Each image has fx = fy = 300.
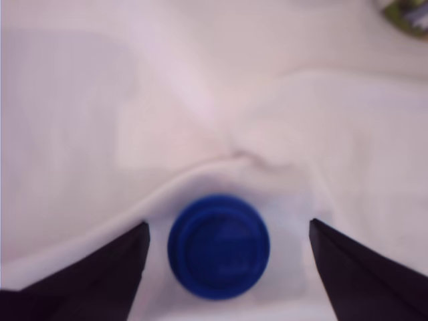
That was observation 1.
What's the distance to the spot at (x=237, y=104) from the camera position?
Roughly 9.0 in
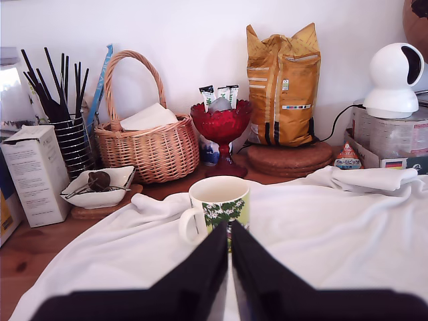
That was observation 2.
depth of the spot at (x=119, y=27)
Roughly 28.6 in
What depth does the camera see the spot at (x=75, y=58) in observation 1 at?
Roughly 8.5 in
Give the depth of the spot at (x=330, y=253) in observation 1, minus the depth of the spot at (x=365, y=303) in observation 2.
2.2 in
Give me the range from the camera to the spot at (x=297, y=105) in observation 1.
Roughly 8.9 in
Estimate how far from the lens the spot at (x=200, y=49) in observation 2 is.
Roughly 29.2 in
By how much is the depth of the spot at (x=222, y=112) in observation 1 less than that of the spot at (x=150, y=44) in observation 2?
20.1 in
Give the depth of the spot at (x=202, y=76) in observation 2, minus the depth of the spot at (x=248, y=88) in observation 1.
21.1 in
